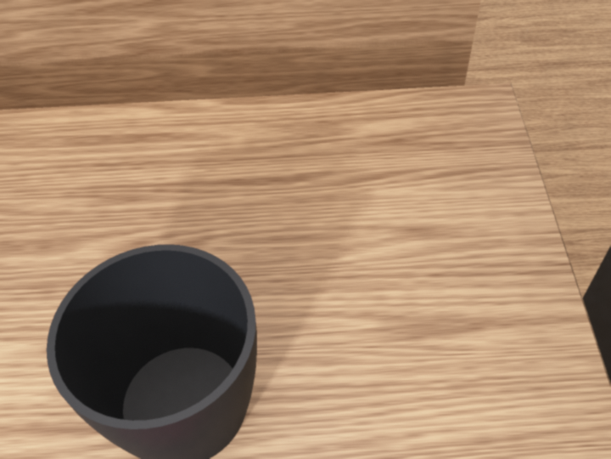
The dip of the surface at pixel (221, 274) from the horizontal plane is 87 degrees.
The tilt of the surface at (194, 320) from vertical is 11 degrees.
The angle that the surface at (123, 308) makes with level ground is 82 degrees.
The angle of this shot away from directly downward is 37 degrees.
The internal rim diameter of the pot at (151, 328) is 11.5 centimeters.
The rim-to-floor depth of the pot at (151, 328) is 10.6 centimeters.
